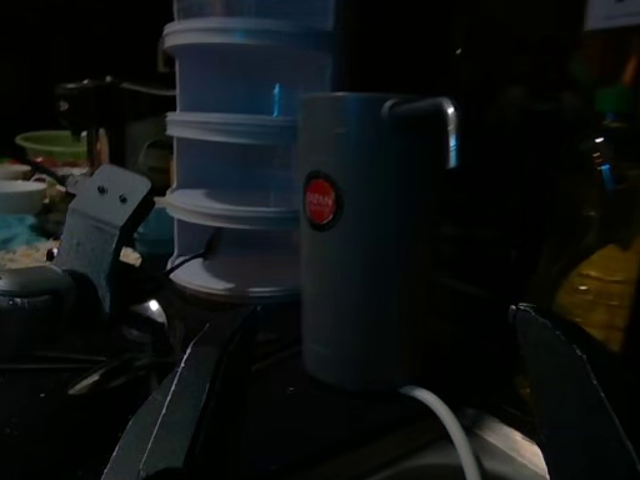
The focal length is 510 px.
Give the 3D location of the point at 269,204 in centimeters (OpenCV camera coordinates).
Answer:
(-5.6, -4.1, 57.5)

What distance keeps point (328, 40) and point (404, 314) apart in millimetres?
305

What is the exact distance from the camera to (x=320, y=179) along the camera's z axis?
0.397 meters

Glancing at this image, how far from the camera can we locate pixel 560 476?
0.085 m

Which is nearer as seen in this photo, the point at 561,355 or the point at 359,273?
the point at 561,355

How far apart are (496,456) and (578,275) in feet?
0.517

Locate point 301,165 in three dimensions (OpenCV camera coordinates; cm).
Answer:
(-1.4, -6.1, 41.6)

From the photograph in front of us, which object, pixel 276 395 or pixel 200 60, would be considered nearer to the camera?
pixel 276 395

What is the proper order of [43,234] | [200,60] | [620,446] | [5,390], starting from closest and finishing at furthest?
[620,446] < [5,390] < [200,60] < [43,234]

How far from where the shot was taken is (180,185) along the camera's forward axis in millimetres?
591

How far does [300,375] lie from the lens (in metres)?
0.443

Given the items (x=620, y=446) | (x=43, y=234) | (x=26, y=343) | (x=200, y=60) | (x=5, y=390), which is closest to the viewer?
(x=620, y=446)

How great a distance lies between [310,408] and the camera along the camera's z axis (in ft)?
1.308

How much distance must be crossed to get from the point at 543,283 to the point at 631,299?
71 millimetres

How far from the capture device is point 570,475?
81 millimetres

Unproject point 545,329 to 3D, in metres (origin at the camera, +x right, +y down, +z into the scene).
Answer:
(0.042, 0.016, 0.091)

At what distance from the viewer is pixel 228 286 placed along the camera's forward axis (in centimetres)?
56.5

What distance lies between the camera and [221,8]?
523 mm

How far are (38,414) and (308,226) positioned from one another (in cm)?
24.0

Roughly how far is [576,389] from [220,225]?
498 millimetres

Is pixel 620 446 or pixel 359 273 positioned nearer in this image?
pixel 620 446

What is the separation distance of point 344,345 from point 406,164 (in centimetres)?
15.3

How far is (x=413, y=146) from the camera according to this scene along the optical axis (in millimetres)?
371
